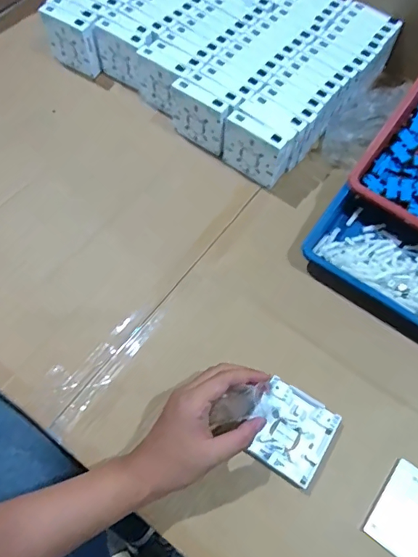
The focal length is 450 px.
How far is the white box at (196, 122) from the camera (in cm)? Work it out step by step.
Edge pixels: (178, 78), (219, 156)
Physical span ≈ 13.0 cm
Span in the image = √((219 - 178)² + (156 - 78)²) = 88 px
Depth = focal length × physical span / span in the image = 450 × 13.0 / 88 = 66.5 cm
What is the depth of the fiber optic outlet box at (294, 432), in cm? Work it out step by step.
Edge pixels: (253, 410), (325, 453)
Physical span ≈ 9.3 cm
Span in the image = √((325 - 253)² + (453 - 410)²) = 84 px
Depth = focal length × physical span / span in the image = 450 × 9.3 / 84 = 49.8 cm
